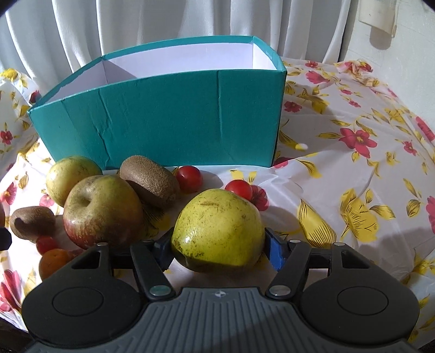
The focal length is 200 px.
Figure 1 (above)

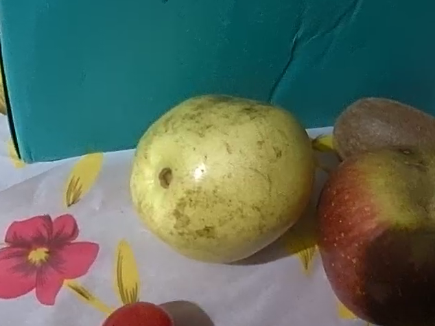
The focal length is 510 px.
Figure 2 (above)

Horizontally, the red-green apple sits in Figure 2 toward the right.
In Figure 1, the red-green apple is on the left.
